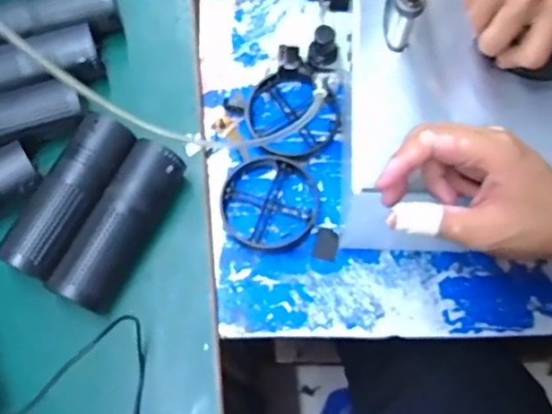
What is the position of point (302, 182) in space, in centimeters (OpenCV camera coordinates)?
(2.8, -2.6, 60.0)

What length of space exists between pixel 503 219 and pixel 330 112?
0.303 metres

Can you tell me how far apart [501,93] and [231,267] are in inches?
11.57

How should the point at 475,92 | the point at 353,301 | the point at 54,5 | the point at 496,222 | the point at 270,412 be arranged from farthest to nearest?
1. the point at 270,412
2. the point at 54,5
3. the point at 353,301
4. the point at 475,92
5. the point at 496,222

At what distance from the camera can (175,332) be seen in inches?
21.09

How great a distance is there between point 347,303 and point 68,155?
30.1 cm

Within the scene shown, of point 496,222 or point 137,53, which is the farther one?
point 137,53

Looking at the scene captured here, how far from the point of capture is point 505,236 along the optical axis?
1.188ft

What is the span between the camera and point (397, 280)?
563 mm

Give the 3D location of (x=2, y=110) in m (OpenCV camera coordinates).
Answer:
(-0.265, -0.093, 0.562)

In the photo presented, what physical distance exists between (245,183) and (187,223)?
0.073 m

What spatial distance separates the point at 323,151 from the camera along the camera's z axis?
2.025 ft

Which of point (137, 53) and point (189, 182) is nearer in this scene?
point (189, 182)

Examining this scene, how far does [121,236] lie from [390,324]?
0.266m

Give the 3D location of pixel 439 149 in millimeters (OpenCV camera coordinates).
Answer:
(106, -37, 366)

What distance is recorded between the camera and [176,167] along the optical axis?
1.808 feet

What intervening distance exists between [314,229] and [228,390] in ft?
2.147

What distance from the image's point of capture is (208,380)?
51.7cm

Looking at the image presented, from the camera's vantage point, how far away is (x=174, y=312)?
548 mm

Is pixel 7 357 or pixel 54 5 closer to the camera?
pixel 7 357

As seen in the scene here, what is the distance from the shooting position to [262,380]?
3.828ft

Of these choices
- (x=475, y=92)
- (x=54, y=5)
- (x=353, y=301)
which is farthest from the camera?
(x=54, y=5)

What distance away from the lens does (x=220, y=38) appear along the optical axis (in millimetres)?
672
